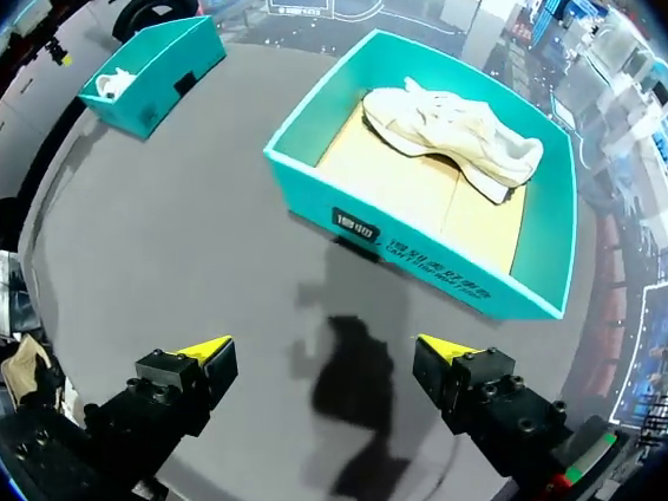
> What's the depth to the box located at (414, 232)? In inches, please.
8.2 inches
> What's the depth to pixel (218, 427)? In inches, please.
11.2 inches
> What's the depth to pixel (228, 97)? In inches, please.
16.5 inches
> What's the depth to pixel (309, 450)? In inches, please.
10.9 inches
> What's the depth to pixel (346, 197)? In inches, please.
8.6 inches
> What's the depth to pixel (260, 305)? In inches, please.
12.9 inches
